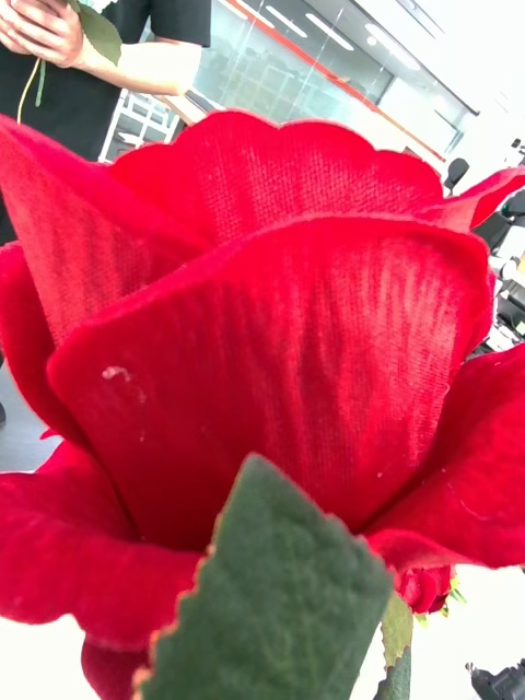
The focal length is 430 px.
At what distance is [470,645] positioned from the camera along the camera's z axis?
596mm

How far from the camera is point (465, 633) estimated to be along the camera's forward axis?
60.7 centimetres

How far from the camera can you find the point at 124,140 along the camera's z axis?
4923 mm

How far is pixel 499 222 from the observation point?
6.158ft

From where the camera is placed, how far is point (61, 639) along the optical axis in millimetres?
375

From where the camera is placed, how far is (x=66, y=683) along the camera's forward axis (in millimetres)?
354

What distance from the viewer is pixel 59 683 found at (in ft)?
1.15

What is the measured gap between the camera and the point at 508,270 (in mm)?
1928

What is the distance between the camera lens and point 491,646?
611mm
